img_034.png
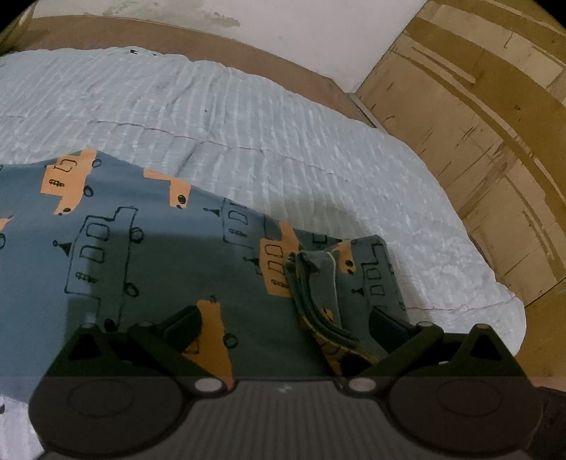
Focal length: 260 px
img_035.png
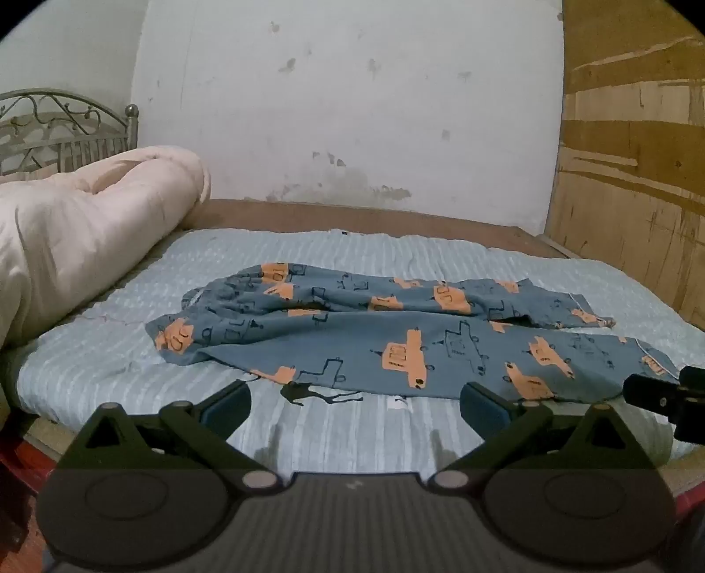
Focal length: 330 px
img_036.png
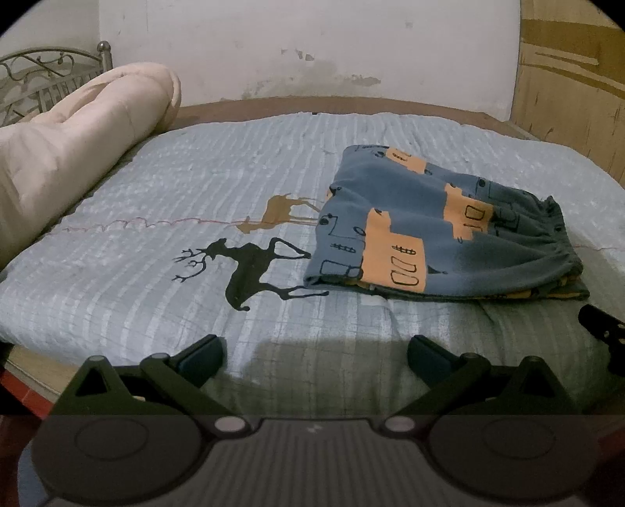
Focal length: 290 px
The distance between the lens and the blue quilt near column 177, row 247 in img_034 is 17.2 cm.
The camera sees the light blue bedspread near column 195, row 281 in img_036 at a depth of 18.2 cm.
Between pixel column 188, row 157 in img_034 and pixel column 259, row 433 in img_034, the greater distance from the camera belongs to pixel column 188, row 157 in img_034.
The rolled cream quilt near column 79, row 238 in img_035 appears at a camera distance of 35.2 cm.
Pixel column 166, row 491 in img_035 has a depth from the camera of 4.8 cm.
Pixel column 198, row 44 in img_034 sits 71.1 cm from the camera.
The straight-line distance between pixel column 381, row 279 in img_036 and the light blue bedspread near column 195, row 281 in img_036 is 11.8 cm.
